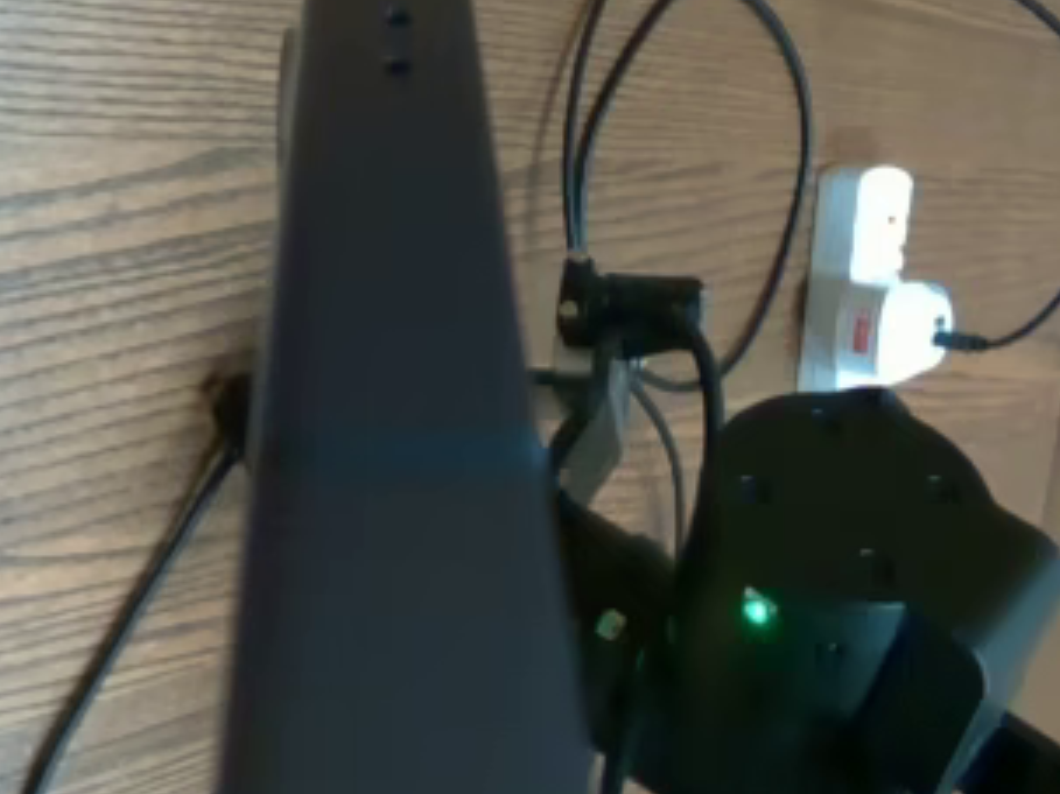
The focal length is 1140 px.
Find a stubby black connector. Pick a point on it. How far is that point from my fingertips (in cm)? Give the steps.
Where the fingertips would meet: pixel (384, 754), depth ≈ 9.5 cm
Stubby black connector: pixel (638, 313), depth ≈ 33.5 cm
Forward = object depth - fingertip depth = 33.5 - 9.5 = 24.0 cm
Right of the fingertips ≈ 7.2 cm
Down from the fingertips ≈ -4.5 cm
Distance = sqrt(forward^2 + right^2 + down^2) = sqrt(24.0^2 + 7.2^2 + (-4.5)^2) = 25.5 cm
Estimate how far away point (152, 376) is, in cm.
35.9
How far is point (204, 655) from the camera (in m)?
0.392
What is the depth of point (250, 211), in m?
0.370
